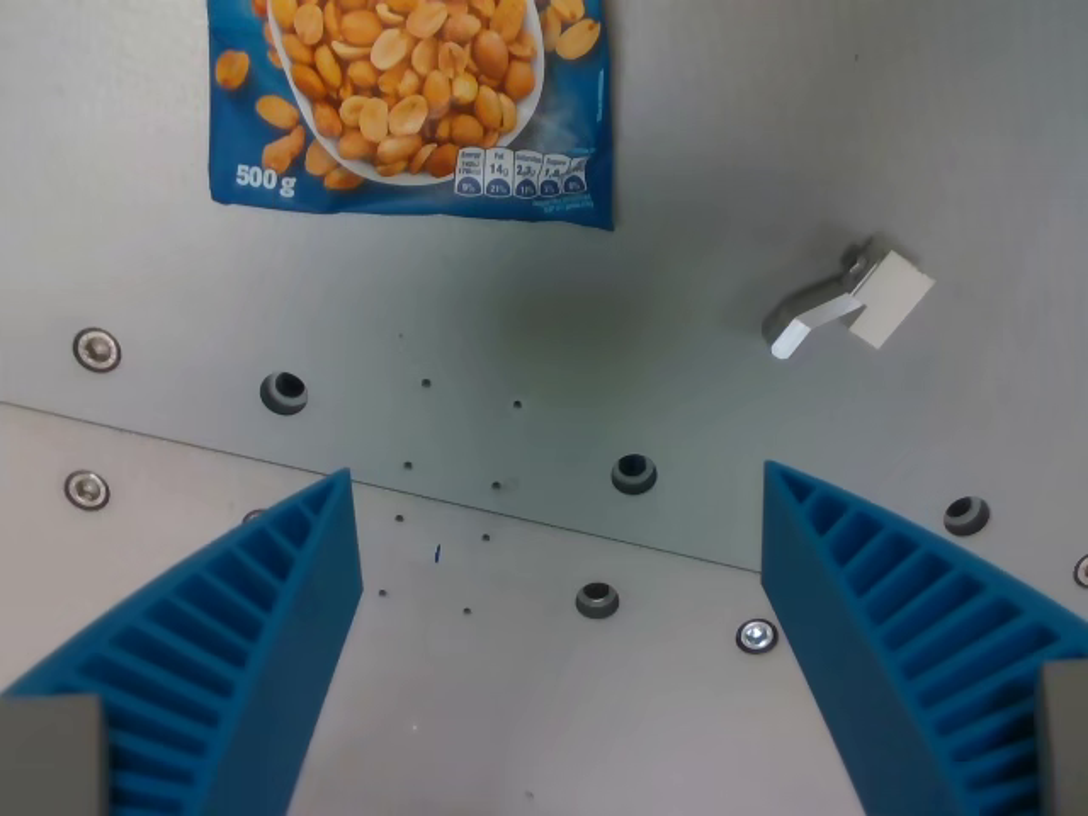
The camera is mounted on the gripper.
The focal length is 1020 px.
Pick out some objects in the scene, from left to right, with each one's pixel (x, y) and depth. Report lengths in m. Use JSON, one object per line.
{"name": "blue peanut bag", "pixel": [492, 109], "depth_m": 0.330}
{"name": "white metal bracket", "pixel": [879, 289], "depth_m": 0.356}

